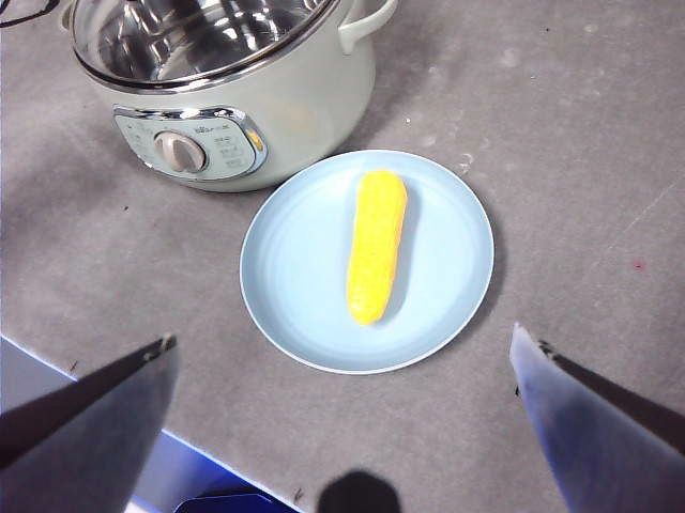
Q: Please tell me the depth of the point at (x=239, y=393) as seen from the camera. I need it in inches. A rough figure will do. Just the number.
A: 14
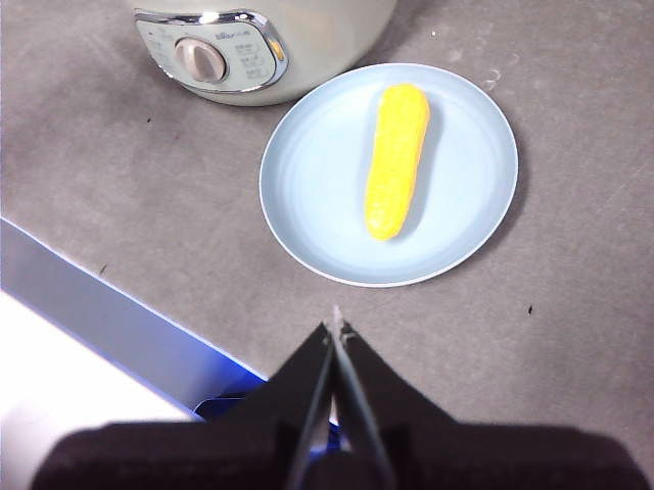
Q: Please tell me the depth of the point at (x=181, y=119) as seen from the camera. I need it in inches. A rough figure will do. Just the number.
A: 18
